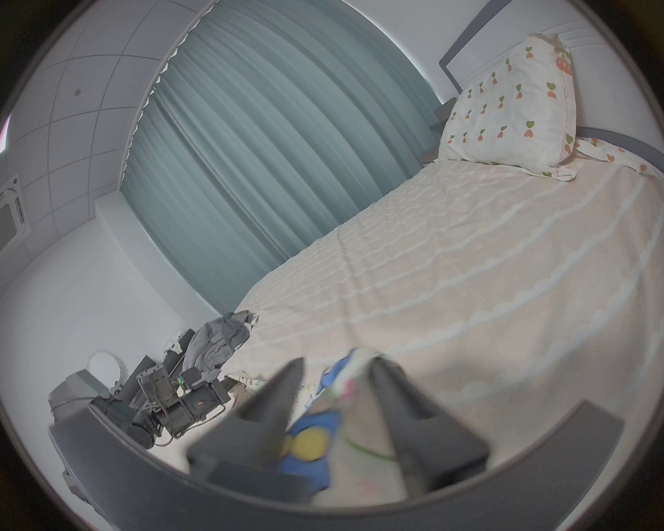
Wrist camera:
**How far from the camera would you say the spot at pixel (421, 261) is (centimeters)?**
Estimated at 31.5cm.

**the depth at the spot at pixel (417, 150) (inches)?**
Roughly 42.0in from the viewpoint.

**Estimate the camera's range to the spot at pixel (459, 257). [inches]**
The camera is 10.0in from the spot at pixel (459, 257).

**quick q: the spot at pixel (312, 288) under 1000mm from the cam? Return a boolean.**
True

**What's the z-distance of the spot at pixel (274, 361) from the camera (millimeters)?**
Maybe 372mm.

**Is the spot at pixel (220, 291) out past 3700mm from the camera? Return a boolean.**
False

